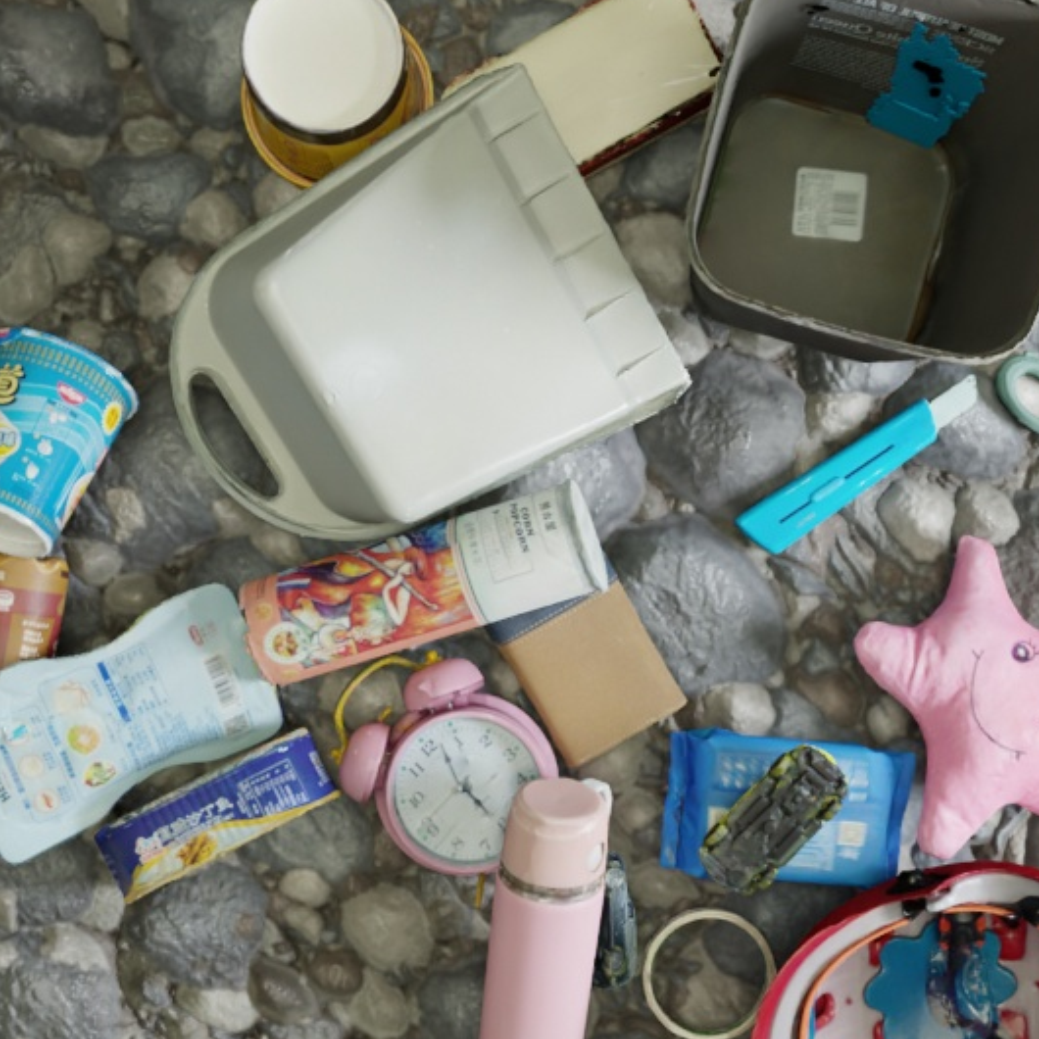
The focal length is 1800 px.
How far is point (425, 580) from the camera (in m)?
1.057
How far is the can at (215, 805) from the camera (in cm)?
110.9
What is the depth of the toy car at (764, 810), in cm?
109.4
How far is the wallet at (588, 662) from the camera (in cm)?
113.6
